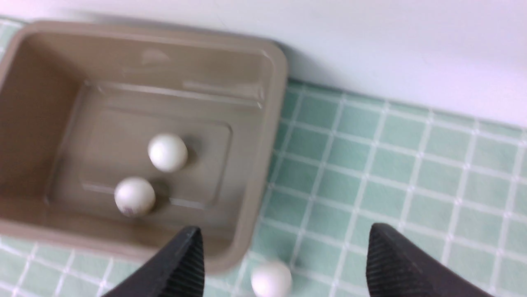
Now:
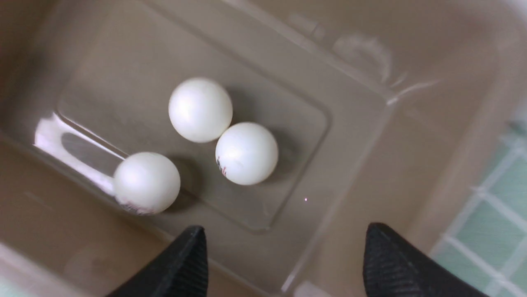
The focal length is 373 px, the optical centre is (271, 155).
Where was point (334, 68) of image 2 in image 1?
[224, 100]
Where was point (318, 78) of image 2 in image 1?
[217, 108]
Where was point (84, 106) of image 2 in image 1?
[94, 172]
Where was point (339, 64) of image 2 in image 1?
[226, 97]
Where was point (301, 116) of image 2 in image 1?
[215, 132]
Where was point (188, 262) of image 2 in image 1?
on the gripper
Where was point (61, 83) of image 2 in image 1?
[78, 165]
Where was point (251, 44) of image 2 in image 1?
[174, 104]
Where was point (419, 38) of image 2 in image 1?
[249, 67]
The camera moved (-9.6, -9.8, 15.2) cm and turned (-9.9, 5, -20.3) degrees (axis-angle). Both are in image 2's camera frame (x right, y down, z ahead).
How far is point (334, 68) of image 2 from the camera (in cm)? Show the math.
In image 1: (224, 100)
Lens distortion: small
With the camera's turn undone = (224, 100) rotated by (9.9, -5, 20.3) degrees = (223, 12)
Shift in x = 223 − 334 = -111 px
Pixels from centre = 223 − 271 = -48 px
Depth = (focal length × move right − pixels from centre × move ahead) ÷ shift = (373 × (-9.6) − (-48) × 15.2) ÷ (-111) = (-3580.8 − (-729.6)) ÷ (-111) = -2851.2 ÷ (-111) = 25.7 cm
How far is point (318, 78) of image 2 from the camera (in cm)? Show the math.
In image 1: (217, 108)
Lens distortion: small
With the camera's turn undone = (217, 108) rotated by (9.9, -5, 20.3) degrees = (214, 18)
Shift in x = 214 − 318 = -104 px
Pixels from centre = 214 − 271 = -57 px
Depth = (focal length × move right − pixels from centre × move ahead) ÷ shift = (373 × (-9.6) − (-57) × 15.2) ÷ (-104) = (-3580.8 − (-866.4)) ÷ (-104) = -2714.4 ÷ (-104) = 26.1 cm
